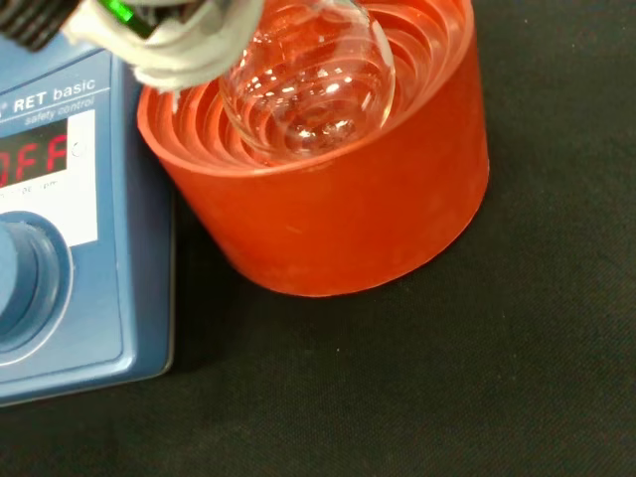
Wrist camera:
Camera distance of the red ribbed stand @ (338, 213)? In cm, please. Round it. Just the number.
15
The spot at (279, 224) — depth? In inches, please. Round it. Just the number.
6
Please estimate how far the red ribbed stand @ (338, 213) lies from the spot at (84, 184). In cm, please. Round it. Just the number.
7
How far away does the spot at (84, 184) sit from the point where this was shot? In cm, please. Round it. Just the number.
16
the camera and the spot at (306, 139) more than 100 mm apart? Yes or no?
Yes
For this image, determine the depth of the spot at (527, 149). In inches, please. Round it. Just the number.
7
